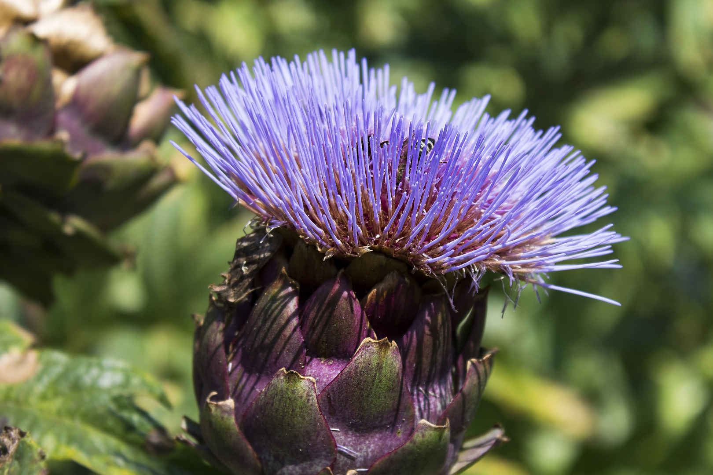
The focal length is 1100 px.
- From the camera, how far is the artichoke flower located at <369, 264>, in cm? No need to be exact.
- 29 centimetres.
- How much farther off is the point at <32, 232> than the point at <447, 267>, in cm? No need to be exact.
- 5 centimetres.
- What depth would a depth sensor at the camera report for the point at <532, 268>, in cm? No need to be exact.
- 31 centimetres.
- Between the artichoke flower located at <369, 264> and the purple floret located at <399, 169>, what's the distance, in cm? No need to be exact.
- 3 centimetres.
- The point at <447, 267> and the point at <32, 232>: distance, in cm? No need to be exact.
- 14 centimetres.
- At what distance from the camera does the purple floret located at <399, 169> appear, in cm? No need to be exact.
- 30 centimetres.
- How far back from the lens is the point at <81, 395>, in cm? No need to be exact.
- 32 centimetres.
